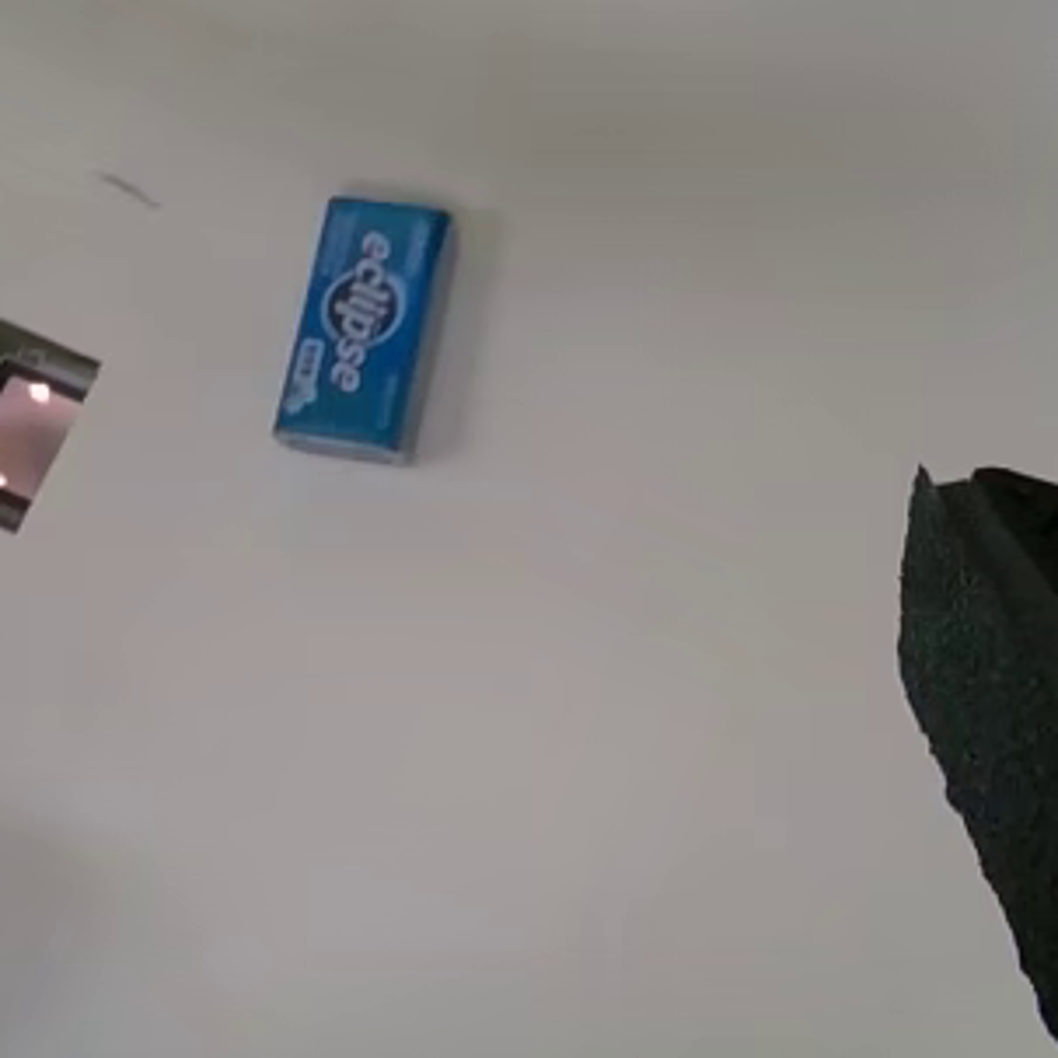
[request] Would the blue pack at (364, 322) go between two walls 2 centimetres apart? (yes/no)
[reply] no
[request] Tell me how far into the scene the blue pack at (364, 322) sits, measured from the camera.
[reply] 40.9 centimetres
